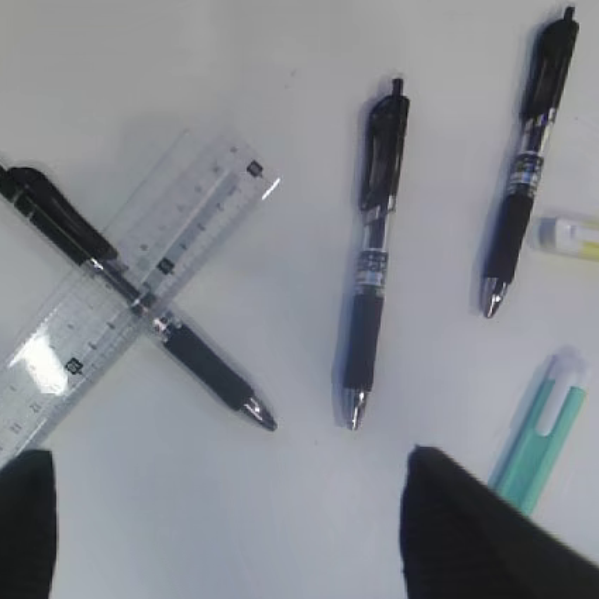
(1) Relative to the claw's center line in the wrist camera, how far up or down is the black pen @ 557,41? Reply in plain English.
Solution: The gripper's vertical error to the black pen @ 557,41, expressed in its own frame, is 75 millimeters up.
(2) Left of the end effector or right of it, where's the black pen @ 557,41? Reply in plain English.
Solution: To grasp the black pen @ 557,41, the jaws have to slide right.
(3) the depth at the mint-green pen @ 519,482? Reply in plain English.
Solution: The scene depth at the mint-green pen @ 519,482 is 283 millimeters.
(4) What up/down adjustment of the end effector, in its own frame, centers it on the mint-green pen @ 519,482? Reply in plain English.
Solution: The TCP, moving up or down in the gripper frame to center on the mint-green pen @ 519,482, needs to go 92 millimeters down.
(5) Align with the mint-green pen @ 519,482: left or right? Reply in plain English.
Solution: To grasp the mint-green pen @ 519,482, the jaws have to slide right.
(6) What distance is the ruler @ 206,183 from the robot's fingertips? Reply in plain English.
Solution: The gap from the gripper tips to the ruler @ 206,183 is around 170 millimeters.
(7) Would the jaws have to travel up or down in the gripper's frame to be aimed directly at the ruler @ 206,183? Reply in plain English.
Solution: For pointing at the ruler @ 206,183, the required vertical shift in the gripper's frame is up.
